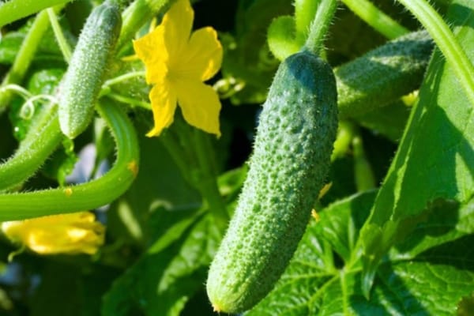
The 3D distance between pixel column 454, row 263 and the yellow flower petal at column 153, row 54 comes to 16 cm.
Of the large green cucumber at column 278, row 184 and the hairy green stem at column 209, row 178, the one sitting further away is the hairy green stem.
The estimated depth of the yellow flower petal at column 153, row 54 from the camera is 62 cm.
